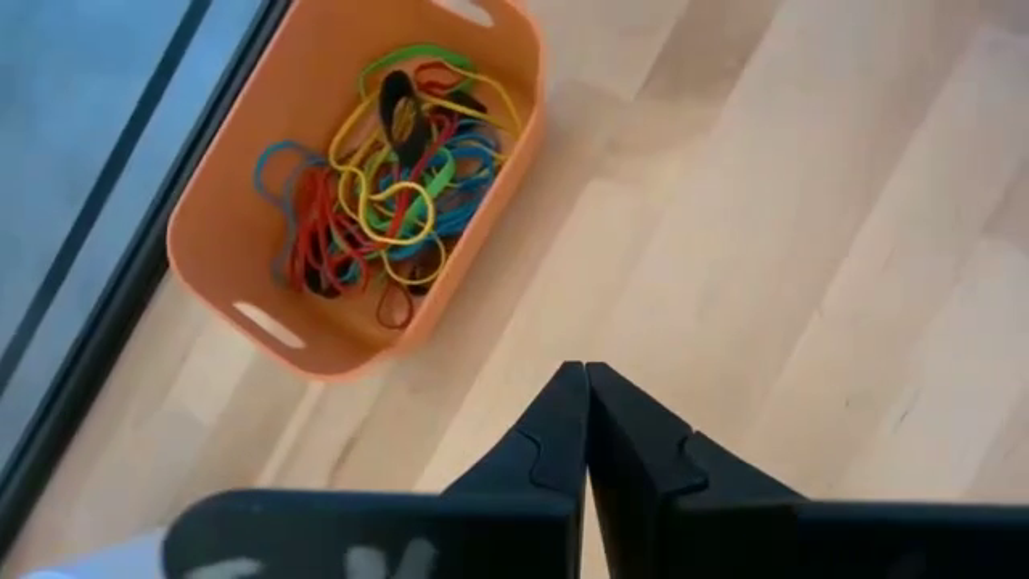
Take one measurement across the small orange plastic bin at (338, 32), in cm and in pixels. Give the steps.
Actual span ~ 14.9 cm
Edges: (243, 90), (487, 231)
Span in pixels = sqrt((487 - 243)**2 + (231 - 90)**2) = 282 px
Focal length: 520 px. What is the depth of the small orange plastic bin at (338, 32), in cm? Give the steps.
Depth = focal length * actual span / span in pixels = 520 * 14.9 / 282 = 27.5 cm
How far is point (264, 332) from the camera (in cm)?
26.0
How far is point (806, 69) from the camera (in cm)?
28.3
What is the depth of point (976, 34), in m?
0.266
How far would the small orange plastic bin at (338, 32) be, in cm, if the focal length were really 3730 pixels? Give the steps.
Depth = focal length * actual span / span in pixels = 3730 * 14.9 / 282 = 197.1 cm
